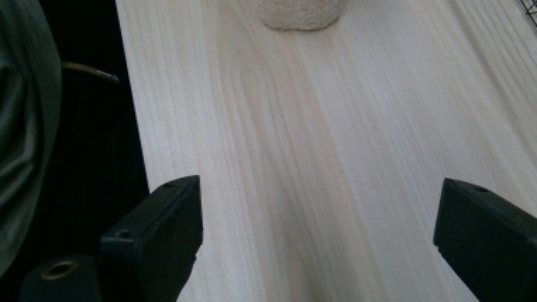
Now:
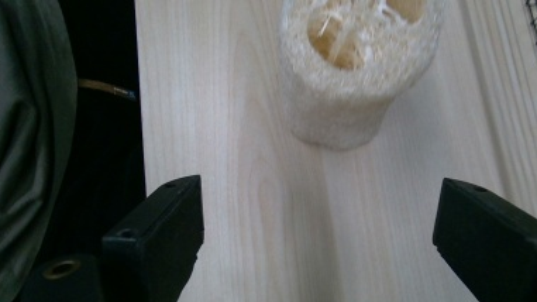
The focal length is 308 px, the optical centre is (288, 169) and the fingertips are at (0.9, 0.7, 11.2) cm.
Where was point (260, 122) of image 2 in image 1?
[233, 21]
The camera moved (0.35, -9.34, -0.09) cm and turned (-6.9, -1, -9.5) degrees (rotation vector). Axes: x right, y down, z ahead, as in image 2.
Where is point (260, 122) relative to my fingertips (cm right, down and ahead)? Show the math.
Same point in image 1: (233, 21)
Lens distortion: small
Without the rotation = (233, 21) rotated by (6.9, 1, 9.5) degrees = (265, -34)
Parallax in y = -34 - 122 = -156 px
Pixels from centre = -34 - 169 = -203 px
Depth = (focal length * move down - pixels from centre * move ahead) / parallax = (308 * (-9.34) - (-203) * (-0.09)) / (-156) = (-2876.72 - 18.27) / (-156) = -2894.99 / (-156) = 18.6 cm
Right of the camera = (x - centre x) * depth / focal length = (260 - 288) * 18.6 / 308 = -1.7 cm
Down from the camera = (y - centre y) * depth / focal length = (122 - 169) * 18.6 / 308 = -2.8 cm
From the fingertips = (right, down, depth) - fingertips = (-1.7, -2.8, 18.6) - (0.9, 0.7, 11.2) = (-2.6, -3.5, 7.4) cm
Would the fingertips close on that exact spot? no
